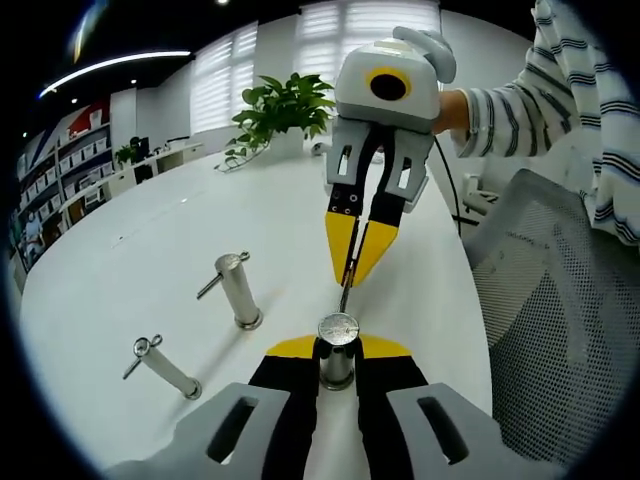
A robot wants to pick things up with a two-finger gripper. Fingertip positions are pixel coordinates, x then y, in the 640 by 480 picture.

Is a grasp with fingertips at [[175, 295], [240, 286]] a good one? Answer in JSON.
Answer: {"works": false, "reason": "finger_hits_object"}

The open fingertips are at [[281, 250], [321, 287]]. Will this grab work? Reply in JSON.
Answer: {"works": false, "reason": "misses"}

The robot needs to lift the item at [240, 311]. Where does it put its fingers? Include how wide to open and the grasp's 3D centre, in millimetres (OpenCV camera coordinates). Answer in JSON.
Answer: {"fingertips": [[183, 316], [271, 281]], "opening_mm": 77, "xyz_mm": [-80, 41, 140]}

